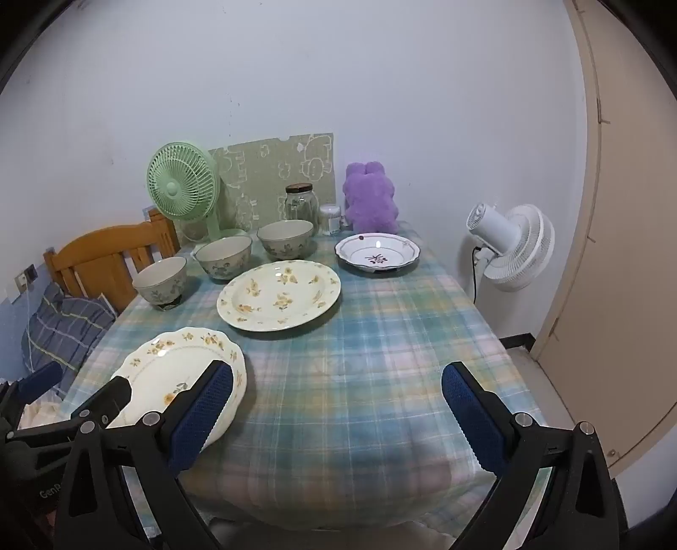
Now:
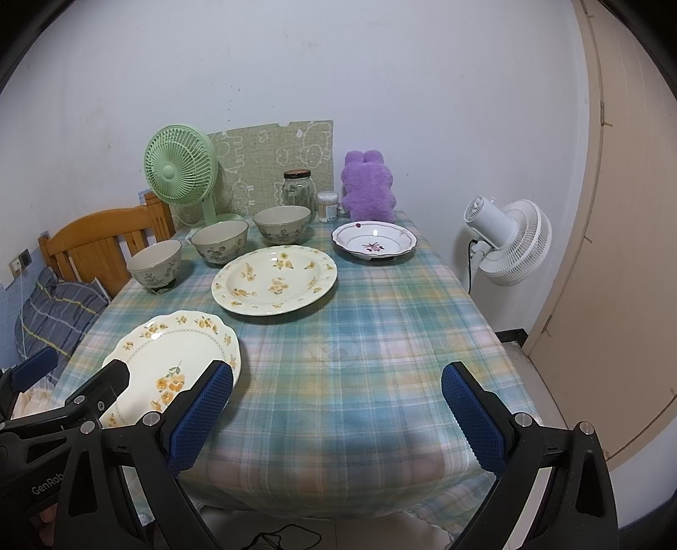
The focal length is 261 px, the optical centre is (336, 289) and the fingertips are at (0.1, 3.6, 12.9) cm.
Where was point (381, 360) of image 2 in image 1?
[386, 373]
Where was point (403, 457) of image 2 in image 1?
[409, 469]
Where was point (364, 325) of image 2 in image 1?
[369, 338]
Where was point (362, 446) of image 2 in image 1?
[369, 459]
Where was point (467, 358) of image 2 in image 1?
[473, 367]
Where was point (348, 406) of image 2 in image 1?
[353, 420]
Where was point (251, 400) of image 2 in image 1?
[257, 415]
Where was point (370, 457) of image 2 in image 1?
[376, 469]
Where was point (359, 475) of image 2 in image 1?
[366, 487]
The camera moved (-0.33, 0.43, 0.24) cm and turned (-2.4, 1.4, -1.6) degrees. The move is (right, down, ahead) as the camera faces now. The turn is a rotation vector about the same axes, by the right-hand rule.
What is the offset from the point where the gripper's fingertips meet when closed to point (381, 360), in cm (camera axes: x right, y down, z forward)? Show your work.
Same point in image 1: (386, 373)
Lens distortion: small
With the camera's turn undone = (386, 373) rotated by (2.4, -1.4, 1.6) degrees = (377, 362)
Shift in x = 377 - 381 = -4 px, too small to triangulate
Depth ≈ 30.9 cm
Right of the camera ≈ 5.5 cm
Down from the camera ≈ 8.7 cm
From the fingertips = (right, down, depth) - fingertips = (5.5, 8.7, 30.9) - (0.1, 3.6, 12.9) = (5.4, 5.1, 18.0) cm
If I closed now, would that point be between the fingertips? no
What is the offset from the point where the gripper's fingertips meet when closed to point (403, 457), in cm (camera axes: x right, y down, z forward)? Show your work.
Same point in image 1: (409, 469)
Lens distortion: too large to triangulate
Depth ≈ 20.4 cm
Right of the camera ≈ 6.3 cm
Down from the camera ≈ 15.9 cm
From the fingertips = (right, down, depth) - fingertips = (6.3, 15.9, 20.4) - (0.1, 3.6, 12.9) = (6.2, 12.3, 7.5) cm
If I closed now, would that point be between the fingertips? no
